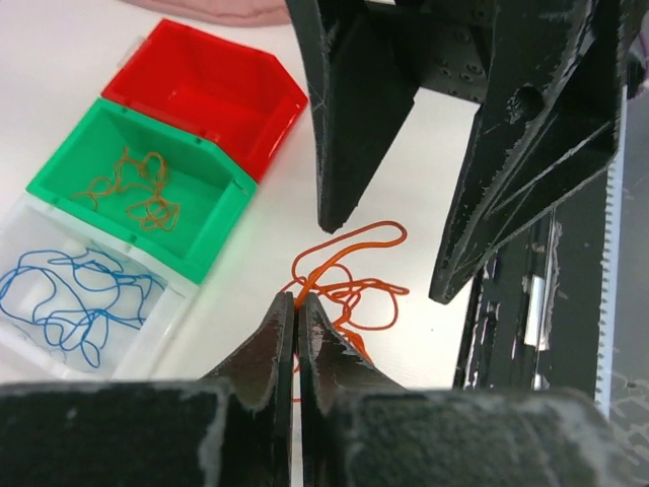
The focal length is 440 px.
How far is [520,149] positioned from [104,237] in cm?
36.1

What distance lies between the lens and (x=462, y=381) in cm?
41.1

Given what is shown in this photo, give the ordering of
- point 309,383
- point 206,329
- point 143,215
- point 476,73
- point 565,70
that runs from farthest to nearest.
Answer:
point 143,215 → point 206,329 → point 476,73 → point 565,70 → point 309,383

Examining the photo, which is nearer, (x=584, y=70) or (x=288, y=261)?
(x=584, y=70)

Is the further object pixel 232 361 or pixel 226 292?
pixel 226 292

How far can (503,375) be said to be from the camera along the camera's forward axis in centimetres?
41.2

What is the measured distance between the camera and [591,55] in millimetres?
114

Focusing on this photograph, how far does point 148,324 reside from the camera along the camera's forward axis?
1.263 ft

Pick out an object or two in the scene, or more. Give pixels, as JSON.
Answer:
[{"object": "clear bin", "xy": [160, 325]}]

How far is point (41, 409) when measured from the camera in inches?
1.23

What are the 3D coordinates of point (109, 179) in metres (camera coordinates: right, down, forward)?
(-0.240, -0.072, 0.475)

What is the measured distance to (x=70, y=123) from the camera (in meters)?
0.519

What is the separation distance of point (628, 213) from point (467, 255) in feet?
1.385

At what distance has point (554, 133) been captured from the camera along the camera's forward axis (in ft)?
0.461

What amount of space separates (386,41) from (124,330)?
0.374 m

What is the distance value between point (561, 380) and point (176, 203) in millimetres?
420

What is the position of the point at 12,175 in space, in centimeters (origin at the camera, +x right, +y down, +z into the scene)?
(-36.6, -8.0, 49.3)

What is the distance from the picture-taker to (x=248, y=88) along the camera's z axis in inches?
19.63
